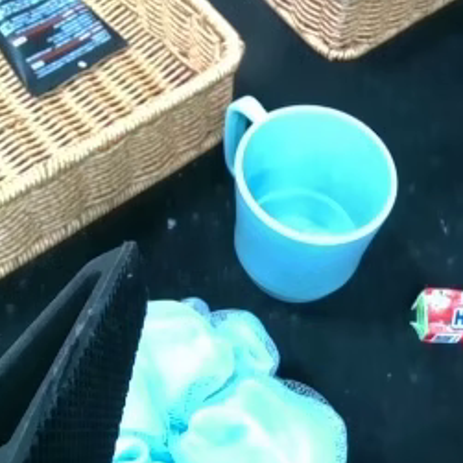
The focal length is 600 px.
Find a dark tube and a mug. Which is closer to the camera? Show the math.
Dark tube: at (52, 35), depth ≈ 38.0 cm
Mug: at (310, 163), depth ≈ 33.2 cm
Depths: 33.2 < 38.0
Answer: mug
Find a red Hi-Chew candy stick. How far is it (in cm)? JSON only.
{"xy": [462, 316], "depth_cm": 34.9}
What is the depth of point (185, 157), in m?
0.380
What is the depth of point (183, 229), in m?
0.365
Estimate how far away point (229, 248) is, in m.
0.365
